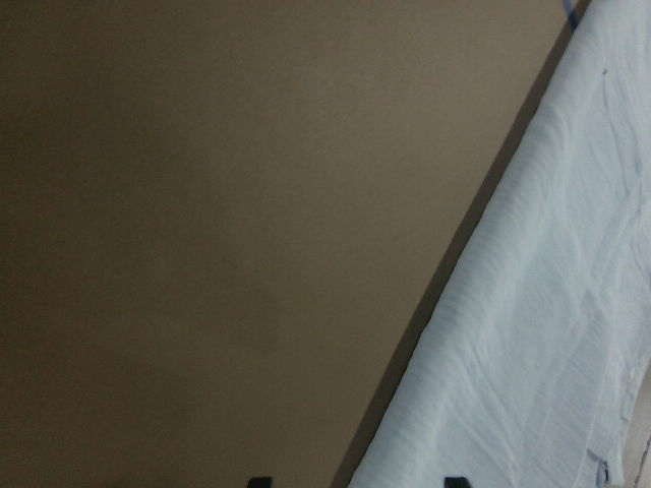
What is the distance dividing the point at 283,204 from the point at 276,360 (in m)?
0.061

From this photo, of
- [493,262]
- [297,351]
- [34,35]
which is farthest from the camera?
[493,262]

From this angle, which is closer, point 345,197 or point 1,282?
point 1,282

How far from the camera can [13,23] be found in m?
0.120

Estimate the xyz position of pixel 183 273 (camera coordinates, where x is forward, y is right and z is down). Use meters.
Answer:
(0.158, -0.047, 0.009)

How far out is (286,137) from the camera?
178 mm

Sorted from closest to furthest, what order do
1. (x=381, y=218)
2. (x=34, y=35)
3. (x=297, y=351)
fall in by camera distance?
(x=34, y=35) → (x=297, y=351) → (x=381, y=218)

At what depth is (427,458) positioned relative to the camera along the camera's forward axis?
0.243m

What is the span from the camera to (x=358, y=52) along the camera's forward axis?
7.70 inches

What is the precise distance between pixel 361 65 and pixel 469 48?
0.081m

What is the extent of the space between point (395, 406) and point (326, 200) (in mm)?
107

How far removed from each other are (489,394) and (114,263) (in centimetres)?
22.7

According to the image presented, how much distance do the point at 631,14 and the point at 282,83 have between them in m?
0.351

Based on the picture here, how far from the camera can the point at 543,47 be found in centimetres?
29.5

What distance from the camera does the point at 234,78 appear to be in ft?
0.529

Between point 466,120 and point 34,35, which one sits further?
point 466,120

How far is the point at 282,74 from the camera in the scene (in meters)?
0.173

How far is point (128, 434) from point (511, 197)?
0.780 ft

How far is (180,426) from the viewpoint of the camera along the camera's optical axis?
0.537 feet

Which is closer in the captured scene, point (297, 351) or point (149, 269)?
point (149, 269)

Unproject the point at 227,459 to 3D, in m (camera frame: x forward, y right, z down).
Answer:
(0.178, -0.037, 0.080)

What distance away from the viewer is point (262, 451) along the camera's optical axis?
0.617 ft

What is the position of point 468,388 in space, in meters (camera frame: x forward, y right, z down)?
(0.261, 0.078, 0.078)
